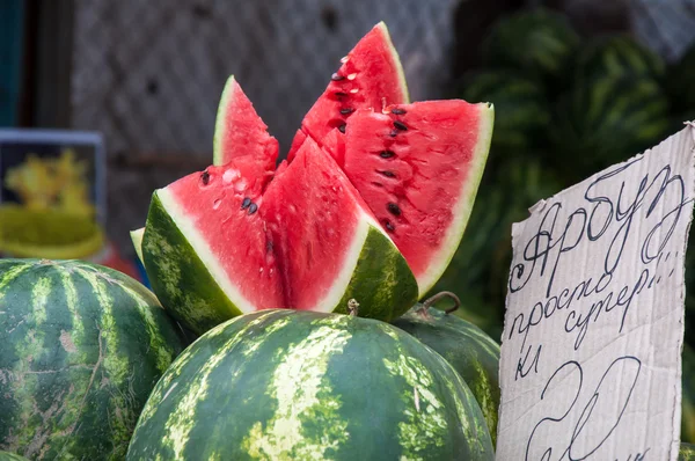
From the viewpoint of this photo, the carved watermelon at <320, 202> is 0.941 m away.
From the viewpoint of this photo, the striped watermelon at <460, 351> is 0.949 m away.
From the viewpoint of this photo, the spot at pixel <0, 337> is 0.865 m away.
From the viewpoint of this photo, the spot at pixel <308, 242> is 0.950 m away.
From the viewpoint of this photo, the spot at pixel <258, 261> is 0.950 m away.
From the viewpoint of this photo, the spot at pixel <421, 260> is 0.978 m away.
